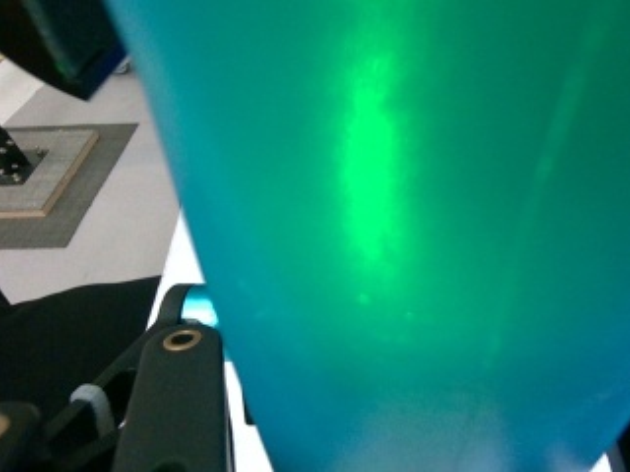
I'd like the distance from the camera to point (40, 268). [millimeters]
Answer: about 1141 mm
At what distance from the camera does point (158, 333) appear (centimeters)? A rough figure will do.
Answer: about 8 cm
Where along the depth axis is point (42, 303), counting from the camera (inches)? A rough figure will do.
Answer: about 14 in
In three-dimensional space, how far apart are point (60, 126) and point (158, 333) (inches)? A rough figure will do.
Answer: about 70 in
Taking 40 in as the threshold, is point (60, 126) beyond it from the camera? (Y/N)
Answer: Y
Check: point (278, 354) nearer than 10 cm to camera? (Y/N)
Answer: Y
